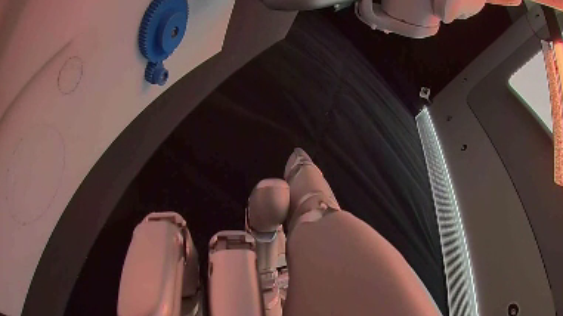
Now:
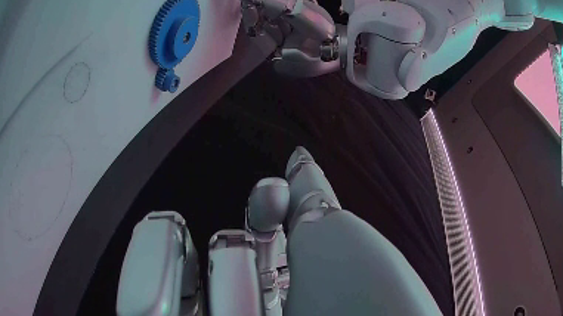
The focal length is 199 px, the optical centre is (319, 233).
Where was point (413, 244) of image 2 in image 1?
[406, 240]
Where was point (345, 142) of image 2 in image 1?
[338, 138]
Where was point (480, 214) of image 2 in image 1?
[474, 212]
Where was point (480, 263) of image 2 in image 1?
[474, 261]
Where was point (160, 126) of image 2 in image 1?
[150, 119]
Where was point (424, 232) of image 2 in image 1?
[418, 229]
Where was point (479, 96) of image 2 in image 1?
[474, 95]
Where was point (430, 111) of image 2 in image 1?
[425, 109]
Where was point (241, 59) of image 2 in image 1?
[232, 54]
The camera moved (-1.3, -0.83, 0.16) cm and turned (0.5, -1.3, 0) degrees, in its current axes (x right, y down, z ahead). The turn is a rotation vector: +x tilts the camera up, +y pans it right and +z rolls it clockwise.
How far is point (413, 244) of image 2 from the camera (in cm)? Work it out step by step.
In image 1: (406, 240)
Lens distortion: small
Without the rotation = (406, 240) rotated by (-0.5, 1.3, 0) degrees = (411, 242)
Parallax in x = 411 − 413 = -2 px, too small to triangulate
Depth by eye ≈ 113.7 cm
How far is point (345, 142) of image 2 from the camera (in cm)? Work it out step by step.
In image 1: (338, 138)
Lens distortion: too large to triangulate
Depth by eye ≈ 106.2 cm
